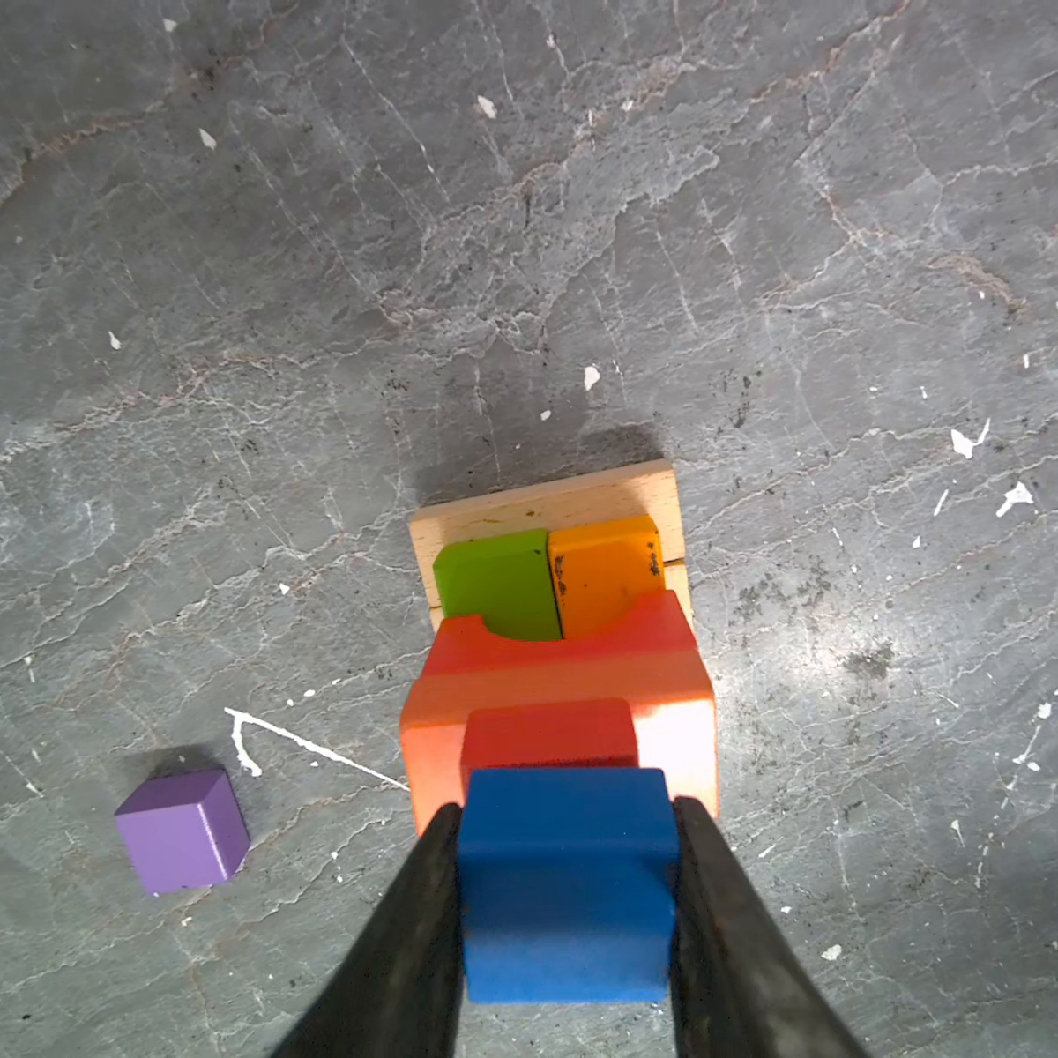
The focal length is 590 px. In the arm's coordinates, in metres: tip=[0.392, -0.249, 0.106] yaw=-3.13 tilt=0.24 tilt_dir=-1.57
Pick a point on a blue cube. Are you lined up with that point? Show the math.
Blue cube: pixel (566, 880)
Going straight down, the gripper lands at: (563, 844)
Error right in the image: about 0.001 m
Error up in the image: about 0.008 m (as if seen from straight overhead; perspective puts the point's pixel below the landing spot)
Image right, in the arm's axes = (cos(yaw), sin(yaw)) = (cos(-3.13), sin(-3.13)) = (-1.000, -0.012)
Image up, in the arm's axes = (-sin(yaw), cos(yaw)) = (0.012, -1.000)
Move = error right * image right + error up * image up = 0.001 * (-1.000, -0.012) + 0.008 * (0.012, -1.000) = (-0.001, -0.008) m
Target = tip + move = (0.392, -0.249) + (-0.001, -0.008) = (0.391, -0.257) m
Length of the move = sqrt((-0.001)^2 + (-0.008)^2) = 0.008 m
Lined up (within 0.02 m)? 0.008 < 0.02, so yes
